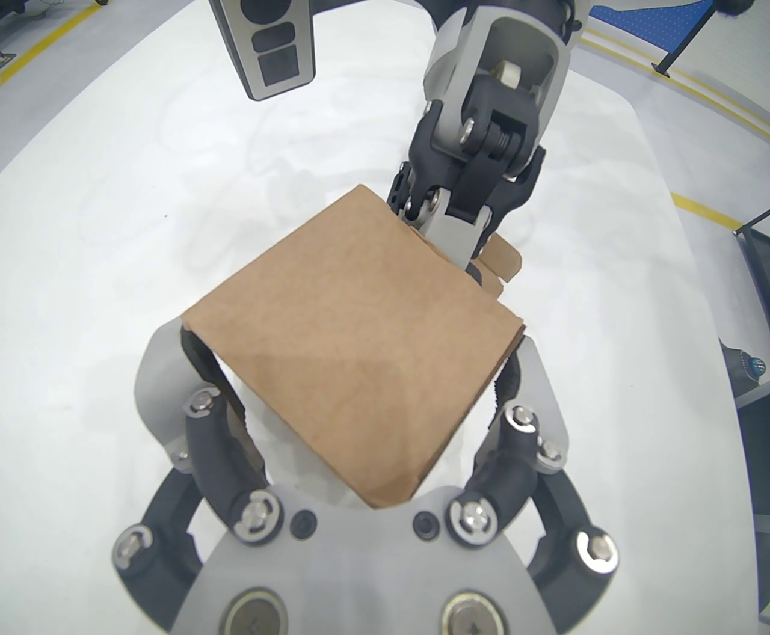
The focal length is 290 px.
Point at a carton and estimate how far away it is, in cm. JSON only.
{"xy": [356, 372], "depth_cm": 8.4}
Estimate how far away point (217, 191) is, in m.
0.196
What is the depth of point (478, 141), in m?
0.082
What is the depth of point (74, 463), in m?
0.122
